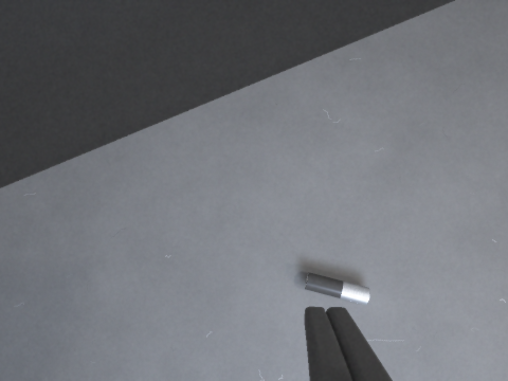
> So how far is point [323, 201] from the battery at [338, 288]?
8 centimeters.
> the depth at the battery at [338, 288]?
27 centimeters.
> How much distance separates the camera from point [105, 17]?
134 centimeters.
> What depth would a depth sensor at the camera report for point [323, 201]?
31 centimeters.
